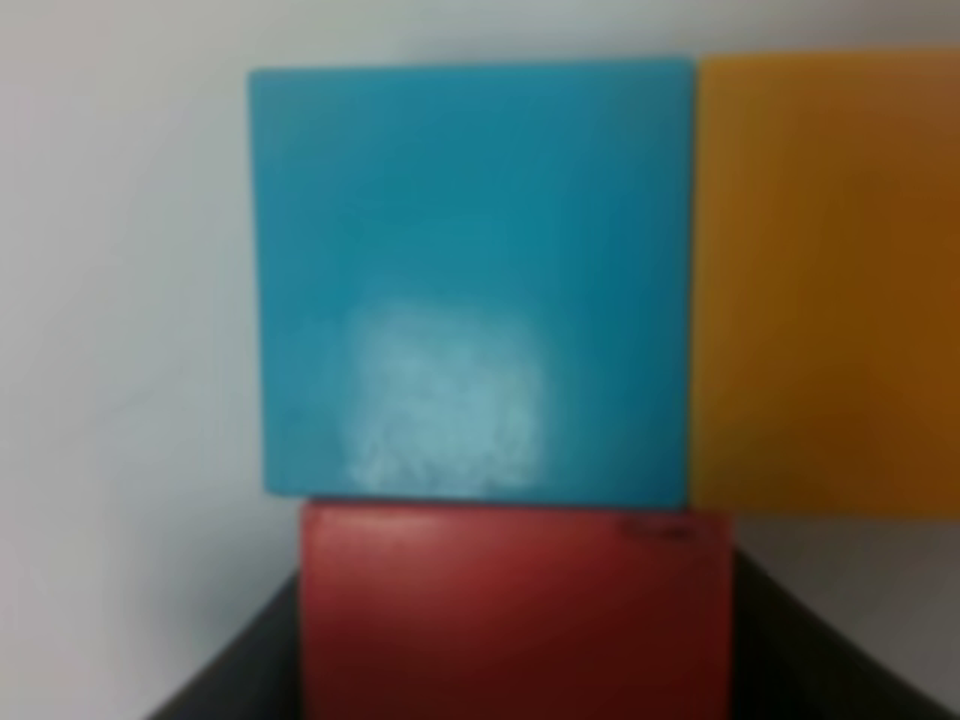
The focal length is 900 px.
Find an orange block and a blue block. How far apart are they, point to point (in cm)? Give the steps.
Orange block: at (867, 308), depth ≈ 8.5 cm
Blue block: at (474, 228), depth ≈ 8.6 cm
Offset in the image plane ≈ 3.8 cm
Depth offset = 8.6 − 8.5 = 0.1 cm
Straight-line distance = √(offset in the image plane² + depth offset²) = √(3.8² + 0.1²) = 3.8 cm
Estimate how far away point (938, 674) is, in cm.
10.1
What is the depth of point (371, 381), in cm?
8.9
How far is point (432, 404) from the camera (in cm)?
8.9
